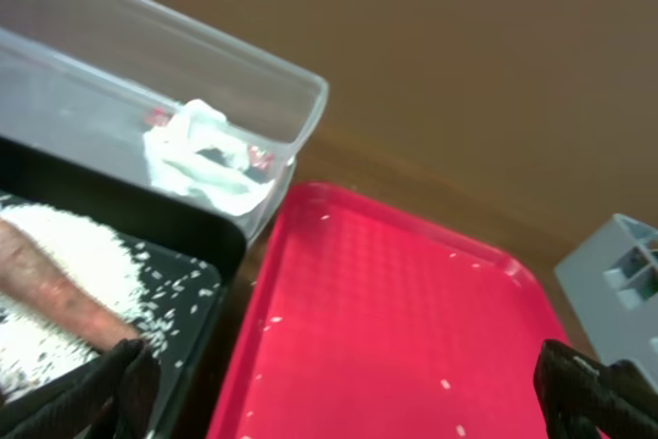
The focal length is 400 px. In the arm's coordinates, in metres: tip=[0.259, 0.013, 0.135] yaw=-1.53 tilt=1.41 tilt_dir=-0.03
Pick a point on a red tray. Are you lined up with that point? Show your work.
Red tray: at (395, 318)
Where the gripper would land if it went straight down: below the image
Offset right in the image ~ 0.109 m
Offset up in the image ~ 0.165 m
Image right, in the arm's axes = (cos(yaw), sin(yaw)) = (cos(-1.53), sin(-1.53)) = (0.041, -0.999)
Image up, in the arm's axes = (-sin(yaw), cos(yaw)) = (0.999, 0.041)
Move = offset right * image right + offset up * image up = 0.109 * (0.041, -0.999) + 0.165 * (0.999, 0.041) = (0.169, -0.102) m
Target = tip + move = (0.259, 0.013) + (0.169, -0.102) = (0.428, -0.089) m
Distance to move = sqrt(0.169**2 + (-0.102)**2) = 0.197 m
Lined up (within 0.02 m)? 0.197 >= 0.02, so no
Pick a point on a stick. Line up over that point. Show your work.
Stick: at (42, 287)
Where the gripper would land if it went straight down: below the image
Offset right in the image ~ -0.123 m
Offset up in the image ~ 0.092 m
Image right, in the arm's axes = (cos(yaw), sin(yaw)) = (cos(-1.53), sin(-1.53)) = (0.041, -0.999)
Image up, in the arm's axes = (-sin(yaw), cos(yaw)) = (0.999, 0.041)
Move = offset right * image right + offset up * image up = -0.123 * (0.041, -0.999) + 0.092 * (0.999, 0.041) = (0.087, 0.127) m
Target = tip + move = (0.259, 0.013) + (0.087, 0.127) = (0.346, 0.140) m
Distance to move = sqrt(0.087**2 + 0.127**2) = 0.154 m
Lined up to begin with (within 0.02 m)? 0.154 >= 0.02, so no
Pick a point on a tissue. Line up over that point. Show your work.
Tissue: at (201, 151)
Where the gripper would land if it went straight down: below the image
Offset right in the image ~ -0.091 m
Offset up in the image ~ 0.270 m
Image right, in the arm's axes = (cos(yaw), sin(yaw)) = (cos(-1.53), sin(-1.53)) = (0.041, -0.999)
Image up, in the arm's axes = (-sin(yaw), cos(yaw)) = (0.999, 0.041)
Move = offset right * image right + offset up * image up = -0.091 * (0.041, -0.999) + 0.270 * (0.999, 0.041) = (0.266, 0.102) m
Target = tip + move = (0.259, 0.013) + (0.266, 0.102) = (0.525, 0.115) m
Distance to move = sqrt(0.266**2 + 0.102**2) = 0.285 m
Lined up to begin with (within 0.02 m)? 0.285 >= 0.02, so no
